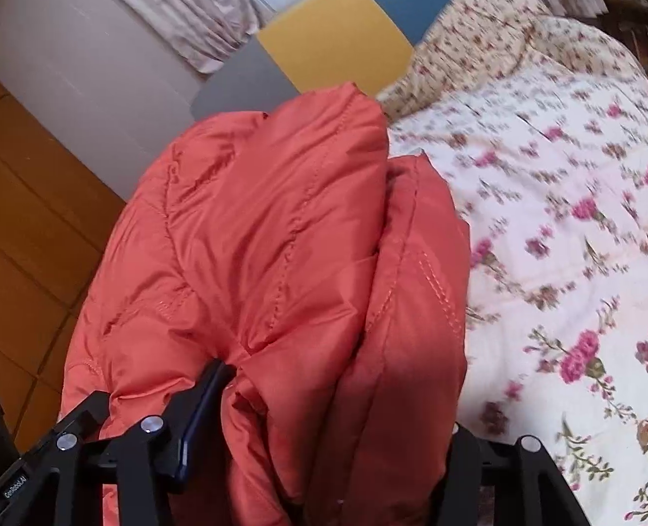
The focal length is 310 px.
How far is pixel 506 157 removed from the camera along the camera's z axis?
25.0 centimetres

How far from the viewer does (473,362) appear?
15.1 centimetres

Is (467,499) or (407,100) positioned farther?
(407,100)

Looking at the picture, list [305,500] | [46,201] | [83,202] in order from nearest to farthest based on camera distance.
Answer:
1. [305,500]
2. [46,201]
3. [83,202]

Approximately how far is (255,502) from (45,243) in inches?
67.40

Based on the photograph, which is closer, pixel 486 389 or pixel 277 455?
pixel 277 455

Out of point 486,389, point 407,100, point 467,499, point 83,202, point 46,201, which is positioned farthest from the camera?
point 83,202

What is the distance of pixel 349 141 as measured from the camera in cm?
11.9

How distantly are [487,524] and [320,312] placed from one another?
12.6 centimetres

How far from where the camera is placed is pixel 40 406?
2.526 ft

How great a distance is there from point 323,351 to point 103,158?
1.914 meters

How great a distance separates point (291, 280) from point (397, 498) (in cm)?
7.5

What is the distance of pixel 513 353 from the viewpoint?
0.140 metres

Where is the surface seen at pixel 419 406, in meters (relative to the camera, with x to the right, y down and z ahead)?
(0.025, 0.035, 0.069)

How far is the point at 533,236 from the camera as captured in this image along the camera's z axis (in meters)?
0.180

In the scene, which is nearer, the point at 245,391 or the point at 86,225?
the point at 245,391

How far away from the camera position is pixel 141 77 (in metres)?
1.060

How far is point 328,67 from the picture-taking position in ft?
2.621

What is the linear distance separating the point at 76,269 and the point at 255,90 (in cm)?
123.2

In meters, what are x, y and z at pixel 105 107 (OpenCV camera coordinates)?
(-1.104, -0.867, 1.150)

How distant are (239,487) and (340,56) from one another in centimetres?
99.4

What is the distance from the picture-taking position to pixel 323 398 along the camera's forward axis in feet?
0.247

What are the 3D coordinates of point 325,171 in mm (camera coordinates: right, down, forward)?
(1, -35, 115)
